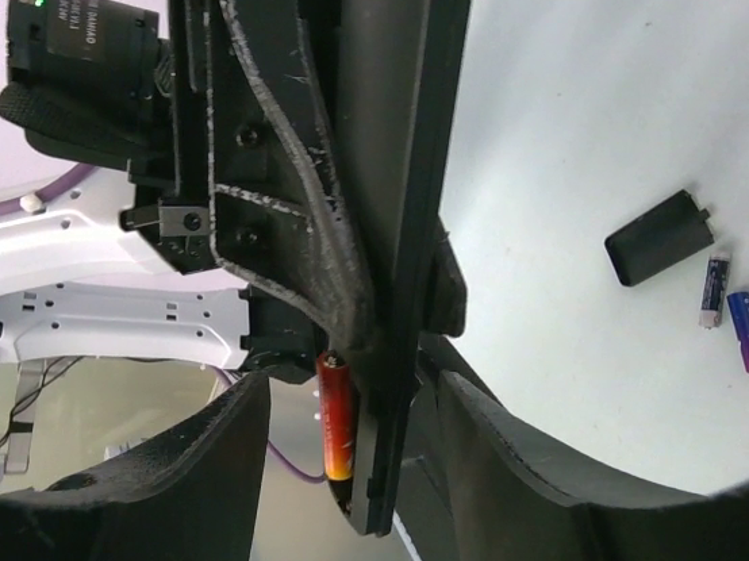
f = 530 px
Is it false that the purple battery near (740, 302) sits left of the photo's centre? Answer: yes
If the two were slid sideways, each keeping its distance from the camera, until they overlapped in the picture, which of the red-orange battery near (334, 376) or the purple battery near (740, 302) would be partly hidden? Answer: the purple battery
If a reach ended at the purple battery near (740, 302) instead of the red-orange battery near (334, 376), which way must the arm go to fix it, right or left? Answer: left
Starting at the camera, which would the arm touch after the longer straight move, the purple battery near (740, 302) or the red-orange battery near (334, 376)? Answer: the purple battery
